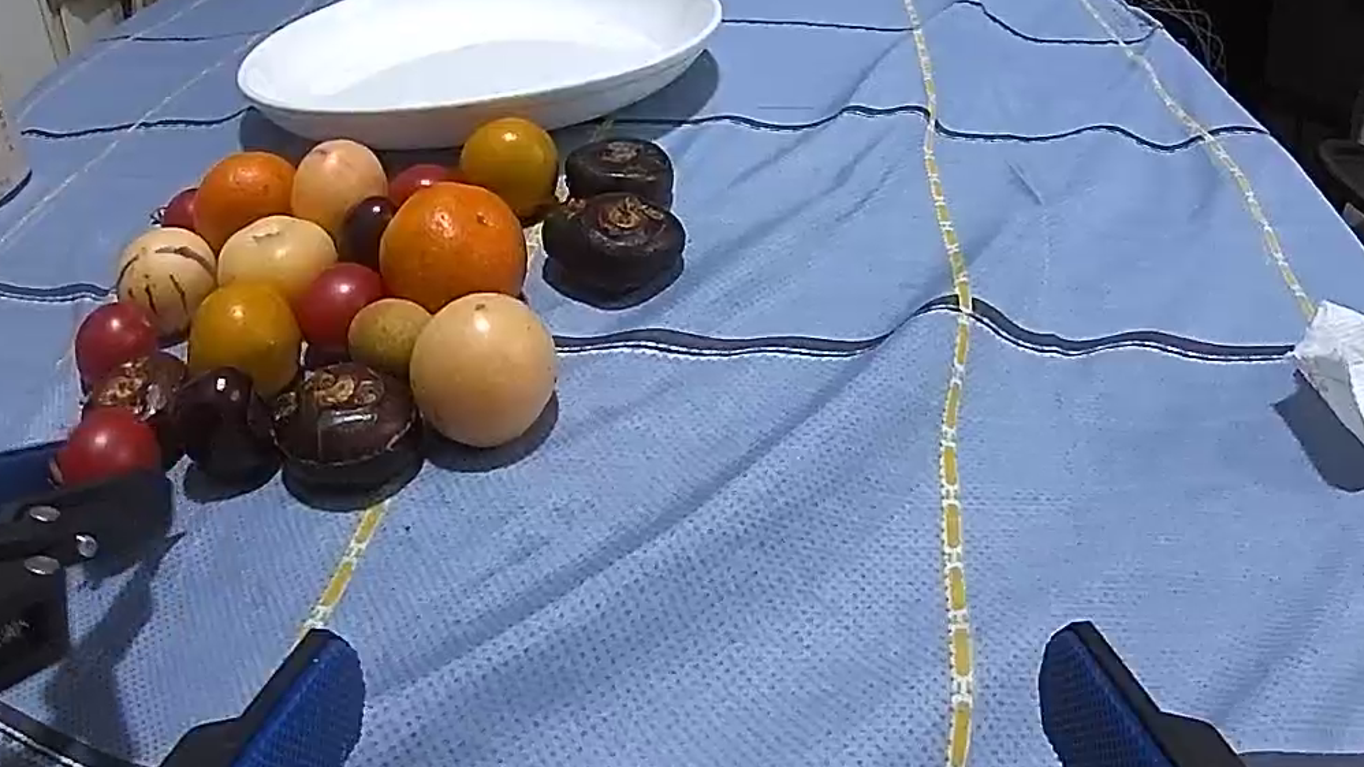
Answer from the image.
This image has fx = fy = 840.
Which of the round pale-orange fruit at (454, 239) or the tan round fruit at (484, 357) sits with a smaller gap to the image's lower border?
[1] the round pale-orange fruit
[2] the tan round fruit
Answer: 2
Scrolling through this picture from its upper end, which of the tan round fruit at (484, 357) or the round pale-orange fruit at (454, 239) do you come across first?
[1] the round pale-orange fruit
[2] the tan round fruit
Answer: 1
